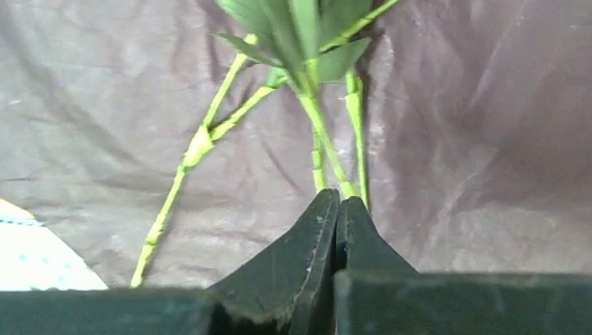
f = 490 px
What's the camera's distance to pixel (98,57)? Roughly is fine.
Approximately 19 centimetres.
depth of the wrap seen at (588,78)
Roughly is fine.
Approximately 15 centimetres.
How far does the camera sit from the stems seen at (340,171)? Roughly is fine.
Approximately 19 centimetres.
Which one is deeper in the image, pixel (149,313) or pixel (293,231)?
Pixel (293,231).
